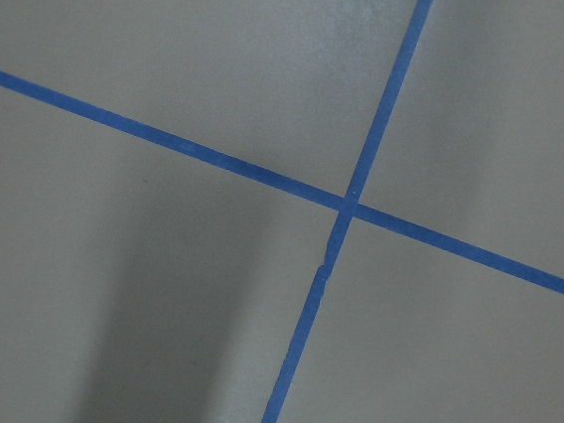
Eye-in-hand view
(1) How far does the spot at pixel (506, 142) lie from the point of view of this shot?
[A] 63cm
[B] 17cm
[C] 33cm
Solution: C
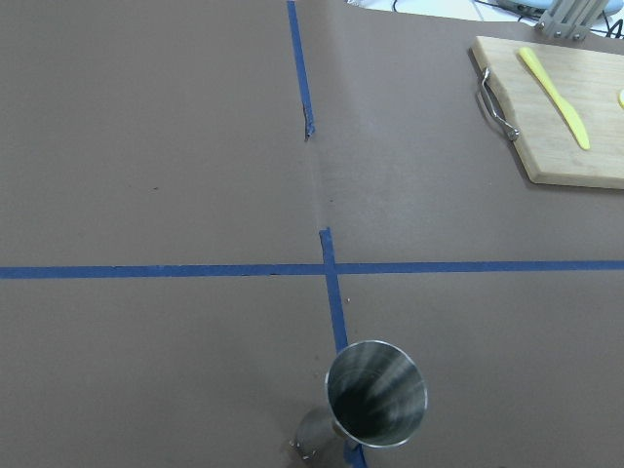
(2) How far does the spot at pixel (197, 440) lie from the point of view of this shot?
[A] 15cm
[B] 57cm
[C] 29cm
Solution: C
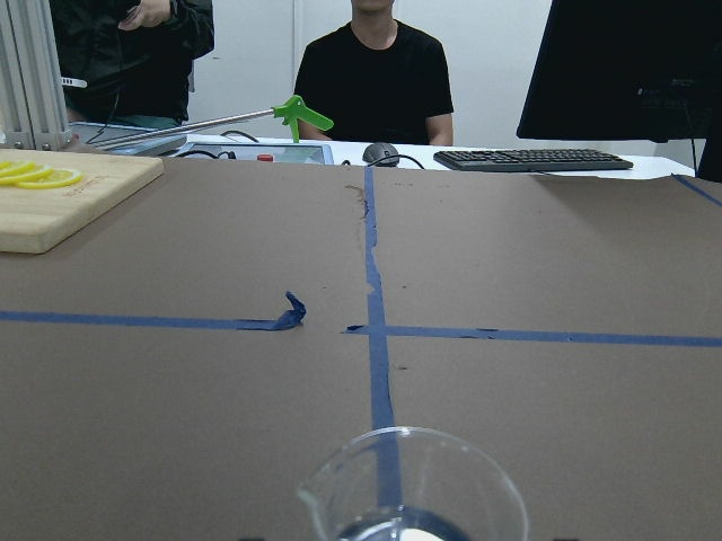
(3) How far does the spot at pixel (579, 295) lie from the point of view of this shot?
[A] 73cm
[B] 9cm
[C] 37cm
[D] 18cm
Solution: C
